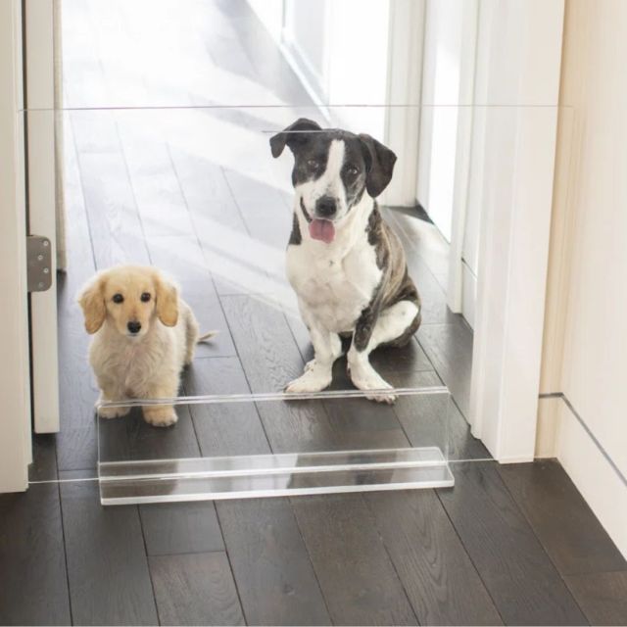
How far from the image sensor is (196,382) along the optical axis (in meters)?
2.62

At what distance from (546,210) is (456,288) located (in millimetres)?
276

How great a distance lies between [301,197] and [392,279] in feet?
0.92

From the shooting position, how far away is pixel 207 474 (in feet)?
8.50

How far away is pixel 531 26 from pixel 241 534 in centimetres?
108

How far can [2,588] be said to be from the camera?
7.32 feet

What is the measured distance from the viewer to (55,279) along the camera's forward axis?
8.13 ft

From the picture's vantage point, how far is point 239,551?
235cm

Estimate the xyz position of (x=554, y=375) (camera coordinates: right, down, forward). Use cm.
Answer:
(50, 13, 264)

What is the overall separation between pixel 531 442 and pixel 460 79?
29.9 inches

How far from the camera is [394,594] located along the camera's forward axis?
7.36ft

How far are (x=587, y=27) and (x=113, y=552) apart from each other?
1.30m

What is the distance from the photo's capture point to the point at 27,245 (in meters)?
2.44

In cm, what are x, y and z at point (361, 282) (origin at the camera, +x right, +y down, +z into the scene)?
(9, -6, 255)

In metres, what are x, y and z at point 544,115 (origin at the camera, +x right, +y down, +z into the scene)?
(0.44, -0.37, 2.43)

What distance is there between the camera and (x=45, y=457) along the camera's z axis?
2609 millimetres

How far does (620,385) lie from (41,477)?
3.75ft

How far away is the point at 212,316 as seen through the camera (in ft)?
8.42
